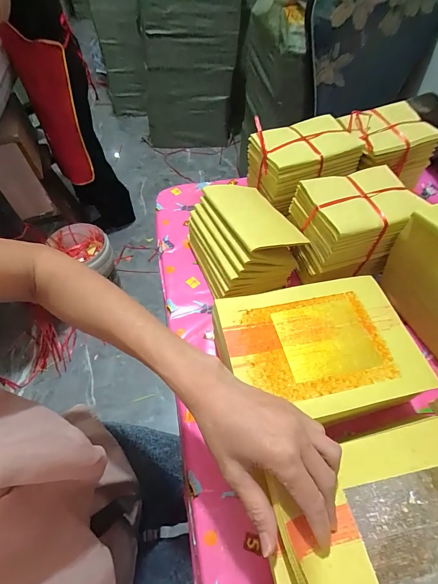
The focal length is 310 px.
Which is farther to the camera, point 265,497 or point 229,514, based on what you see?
point 229,514

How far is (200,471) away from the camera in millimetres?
365

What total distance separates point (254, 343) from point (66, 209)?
1633 millimetres

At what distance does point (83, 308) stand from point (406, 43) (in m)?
1.274

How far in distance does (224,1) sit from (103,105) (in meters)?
1.149

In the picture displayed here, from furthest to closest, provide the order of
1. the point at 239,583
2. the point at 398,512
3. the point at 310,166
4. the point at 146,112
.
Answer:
the point at 146,112 > the point at 310,166 > the point at 239,583 > the point at 398,512

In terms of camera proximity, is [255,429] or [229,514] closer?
[255,429]

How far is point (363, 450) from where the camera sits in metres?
0.297

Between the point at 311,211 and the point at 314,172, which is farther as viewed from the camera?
the point at 314,172

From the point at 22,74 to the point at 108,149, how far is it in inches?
48.73

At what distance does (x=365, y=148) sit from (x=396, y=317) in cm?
30.5

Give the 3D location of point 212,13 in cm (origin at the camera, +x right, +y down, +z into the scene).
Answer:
(-3.0, -134.8, 149.1)

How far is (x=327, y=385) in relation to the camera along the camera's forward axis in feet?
1.092

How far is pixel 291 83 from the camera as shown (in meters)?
1.081

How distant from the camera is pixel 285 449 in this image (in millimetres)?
223

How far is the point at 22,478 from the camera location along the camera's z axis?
205 mm

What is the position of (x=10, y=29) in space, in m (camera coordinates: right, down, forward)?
(-0.635, -0.799, 0.938)

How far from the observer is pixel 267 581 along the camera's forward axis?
0.309 m

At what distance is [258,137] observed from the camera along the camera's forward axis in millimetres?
531

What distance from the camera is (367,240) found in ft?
1.436

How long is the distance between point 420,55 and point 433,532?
132.4 cm

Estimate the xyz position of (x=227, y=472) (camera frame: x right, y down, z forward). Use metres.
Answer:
(0.007, 0.141, 0.241)

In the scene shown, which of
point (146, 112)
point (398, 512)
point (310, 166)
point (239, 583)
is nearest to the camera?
point (398, 512)
